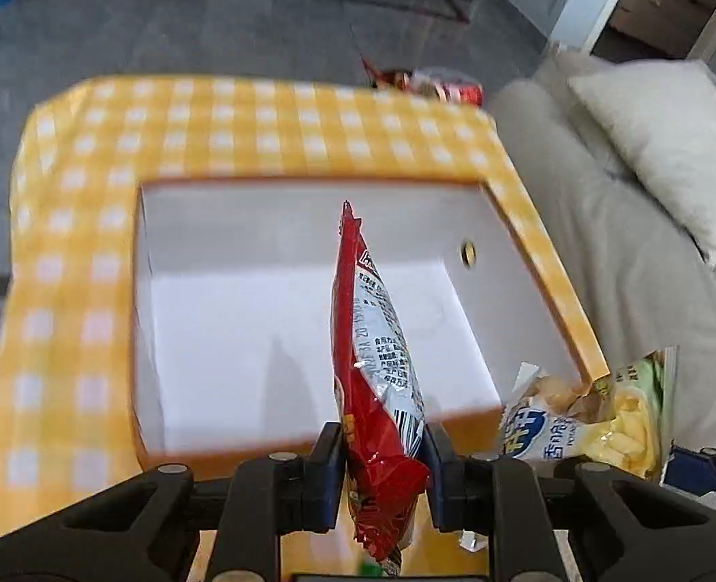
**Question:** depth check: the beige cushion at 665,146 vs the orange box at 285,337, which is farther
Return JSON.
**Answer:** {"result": "beige cushion"}

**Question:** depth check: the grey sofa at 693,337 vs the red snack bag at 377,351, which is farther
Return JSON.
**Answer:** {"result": "grey sofa"}

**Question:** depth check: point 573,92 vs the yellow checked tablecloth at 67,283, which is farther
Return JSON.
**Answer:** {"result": "point 573,92"}

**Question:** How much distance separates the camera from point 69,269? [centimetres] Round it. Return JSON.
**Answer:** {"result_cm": 41}

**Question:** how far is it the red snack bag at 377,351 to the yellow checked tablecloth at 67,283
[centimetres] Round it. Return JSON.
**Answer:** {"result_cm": 38}

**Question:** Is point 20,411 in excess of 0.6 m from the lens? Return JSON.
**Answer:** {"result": false}

